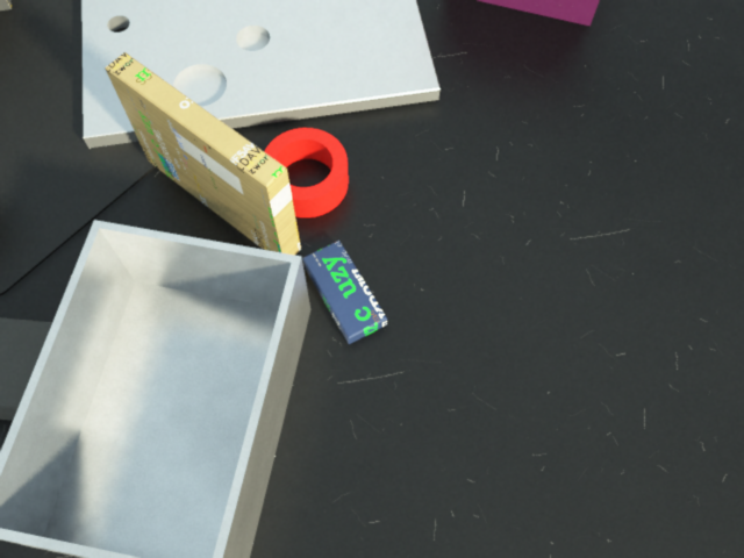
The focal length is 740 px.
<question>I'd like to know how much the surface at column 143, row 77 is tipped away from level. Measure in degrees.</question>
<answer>0 deg</answer>
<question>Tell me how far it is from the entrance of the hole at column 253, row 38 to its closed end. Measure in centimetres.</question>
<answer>0.7 cm</answer>
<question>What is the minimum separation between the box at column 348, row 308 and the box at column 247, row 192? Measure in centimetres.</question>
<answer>0.6 cm</answer>
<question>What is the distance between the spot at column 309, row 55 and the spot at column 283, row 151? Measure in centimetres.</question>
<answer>7.4 cm</answer>
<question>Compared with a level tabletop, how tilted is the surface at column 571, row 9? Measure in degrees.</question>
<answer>90 deg</answer>
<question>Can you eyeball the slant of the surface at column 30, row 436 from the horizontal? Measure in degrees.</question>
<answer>90 deg</answer>
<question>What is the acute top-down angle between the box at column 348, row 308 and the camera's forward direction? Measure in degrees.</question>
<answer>30 deg</answer>
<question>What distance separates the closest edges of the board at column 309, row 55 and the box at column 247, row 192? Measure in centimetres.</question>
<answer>0.7 cm</answer>
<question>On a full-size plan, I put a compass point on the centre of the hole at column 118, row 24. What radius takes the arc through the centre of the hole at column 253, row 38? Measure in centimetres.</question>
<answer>8.5 cm</answer>
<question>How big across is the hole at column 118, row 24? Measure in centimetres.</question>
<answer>1.4 cm</answer>
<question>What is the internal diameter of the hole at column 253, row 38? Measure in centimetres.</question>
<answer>2.1 cm</answer>
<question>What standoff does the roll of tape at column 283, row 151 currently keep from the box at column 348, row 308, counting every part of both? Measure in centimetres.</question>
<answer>2.3 cm</answer>
